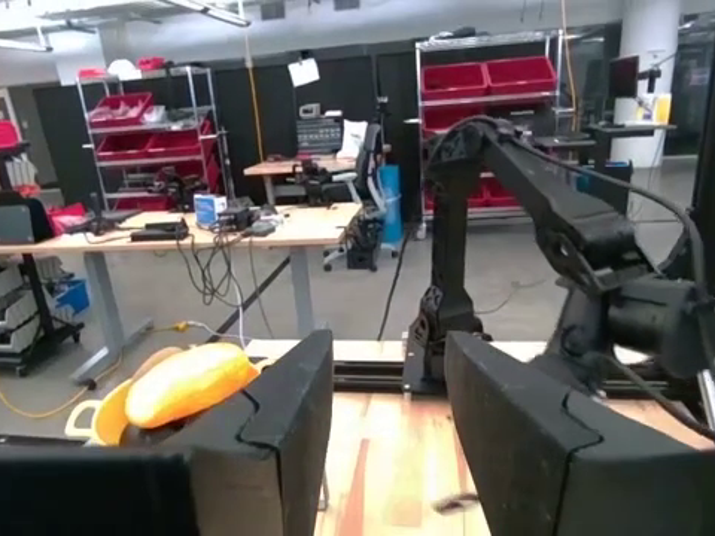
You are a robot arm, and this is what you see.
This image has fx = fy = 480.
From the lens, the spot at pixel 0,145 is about 258.8 centimetres away.
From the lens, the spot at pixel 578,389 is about 41.2 centimetres away.
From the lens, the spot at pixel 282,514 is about 6.1 centimetres away.
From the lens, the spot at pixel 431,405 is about 77.0 centimetres away.
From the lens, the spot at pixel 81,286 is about 328.2 centimetres away.
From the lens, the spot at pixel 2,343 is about 268.1 centimetres away.
